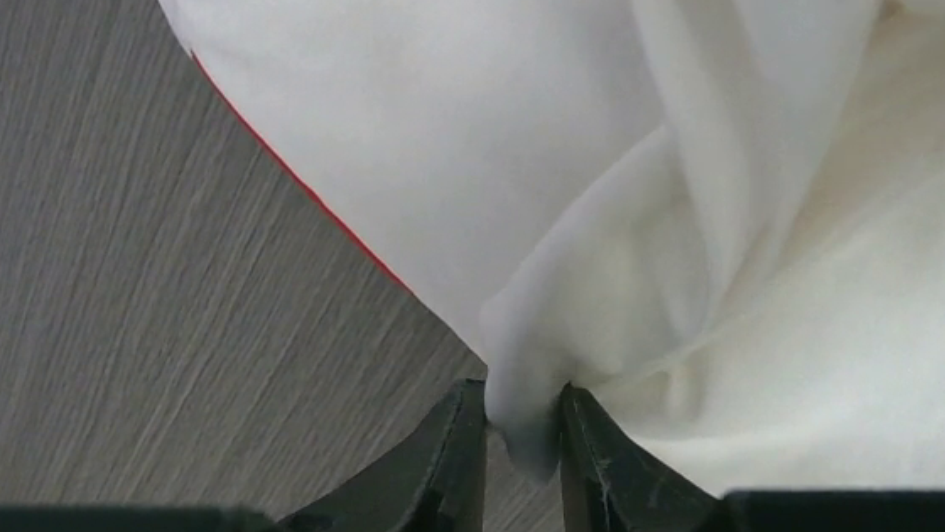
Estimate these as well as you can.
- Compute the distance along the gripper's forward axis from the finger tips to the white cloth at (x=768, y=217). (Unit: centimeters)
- approx. 2.5 centimeters
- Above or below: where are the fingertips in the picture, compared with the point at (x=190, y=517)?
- above
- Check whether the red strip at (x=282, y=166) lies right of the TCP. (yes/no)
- no
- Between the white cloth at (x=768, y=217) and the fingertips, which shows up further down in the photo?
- the fingertips
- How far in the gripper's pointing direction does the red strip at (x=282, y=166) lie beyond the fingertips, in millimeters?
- approx. 73 millimeters
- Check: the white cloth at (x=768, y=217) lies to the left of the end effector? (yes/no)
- no
